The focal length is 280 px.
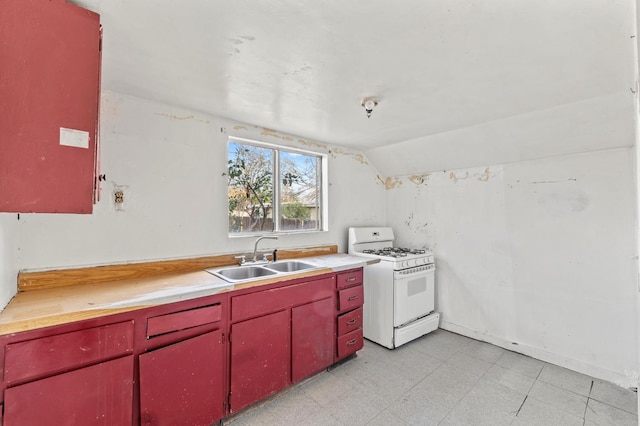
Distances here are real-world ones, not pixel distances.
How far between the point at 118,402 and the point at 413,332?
2.60 meters

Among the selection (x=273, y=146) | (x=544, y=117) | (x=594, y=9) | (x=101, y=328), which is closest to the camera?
(x=594, y=9)

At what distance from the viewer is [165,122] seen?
7.39 ft

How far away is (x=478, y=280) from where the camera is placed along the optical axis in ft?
10.4

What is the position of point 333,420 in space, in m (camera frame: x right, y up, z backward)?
(0.09, -1.39, -1.91)

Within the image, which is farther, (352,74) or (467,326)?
(467,326)

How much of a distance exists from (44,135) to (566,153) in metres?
3.63

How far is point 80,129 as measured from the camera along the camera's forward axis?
1.15m

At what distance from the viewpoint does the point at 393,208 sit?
13.1 ft

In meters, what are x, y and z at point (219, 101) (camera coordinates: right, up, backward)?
(-0.77, 0.85, -2.18)

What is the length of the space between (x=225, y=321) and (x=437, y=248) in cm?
268

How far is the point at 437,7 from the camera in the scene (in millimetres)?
1188

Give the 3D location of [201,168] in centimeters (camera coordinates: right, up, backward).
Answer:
(-101, 38, -244)

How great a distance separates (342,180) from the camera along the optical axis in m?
3.57

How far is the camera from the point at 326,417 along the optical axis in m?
1.93

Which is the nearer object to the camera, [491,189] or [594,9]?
[594,9]

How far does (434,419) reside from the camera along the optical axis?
1.92 metres

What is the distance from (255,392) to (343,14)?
2.28 metres

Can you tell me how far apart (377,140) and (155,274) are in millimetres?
2557

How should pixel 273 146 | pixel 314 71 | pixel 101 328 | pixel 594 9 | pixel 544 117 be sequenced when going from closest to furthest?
pixel 594 9, pixel 101 328, pixel 314 71, pixel 544 117, pixel 273 146

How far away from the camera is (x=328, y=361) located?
95.9 inches

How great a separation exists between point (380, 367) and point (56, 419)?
2221mm

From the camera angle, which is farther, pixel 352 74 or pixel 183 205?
pixel 183 205
